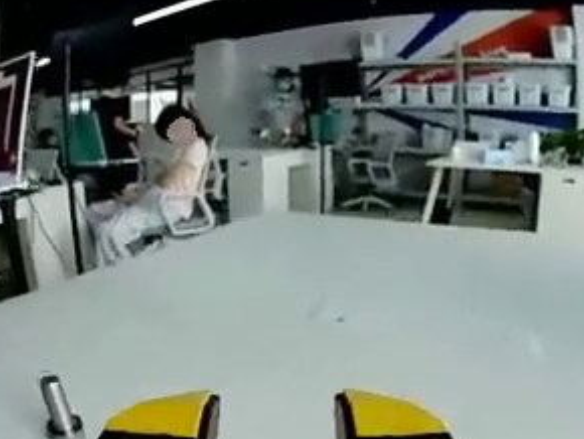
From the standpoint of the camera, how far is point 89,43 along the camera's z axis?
1953mm

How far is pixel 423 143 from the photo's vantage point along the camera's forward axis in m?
4.911

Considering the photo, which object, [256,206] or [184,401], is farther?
[256,206]

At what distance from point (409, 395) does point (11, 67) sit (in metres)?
0.832

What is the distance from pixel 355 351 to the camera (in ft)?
1.516

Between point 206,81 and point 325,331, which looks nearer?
point 325,331

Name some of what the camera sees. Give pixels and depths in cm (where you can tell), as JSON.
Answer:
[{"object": "person", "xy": [170, 160]}, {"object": "thick stud", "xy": [59, 407], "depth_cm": 28.0}]

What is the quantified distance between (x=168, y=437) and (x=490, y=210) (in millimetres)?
4536

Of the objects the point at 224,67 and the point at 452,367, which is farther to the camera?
the point at 224,67

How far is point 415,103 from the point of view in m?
4.860

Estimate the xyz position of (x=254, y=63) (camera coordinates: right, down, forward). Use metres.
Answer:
(-0.540, -2.353, 6.109)

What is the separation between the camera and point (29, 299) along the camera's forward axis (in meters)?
0.583

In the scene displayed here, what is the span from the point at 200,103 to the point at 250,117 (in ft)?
2.909

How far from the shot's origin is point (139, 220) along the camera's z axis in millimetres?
2140

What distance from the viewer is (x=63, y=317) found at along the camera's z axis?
1.738ft

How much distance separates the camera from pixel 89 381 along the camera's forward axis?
0.385 meters

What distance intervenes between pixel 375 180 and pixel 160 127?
2891 millimetres

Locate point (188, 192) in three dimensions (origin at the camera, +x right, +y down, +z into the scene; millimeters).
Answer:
(-570, -149, 2301)
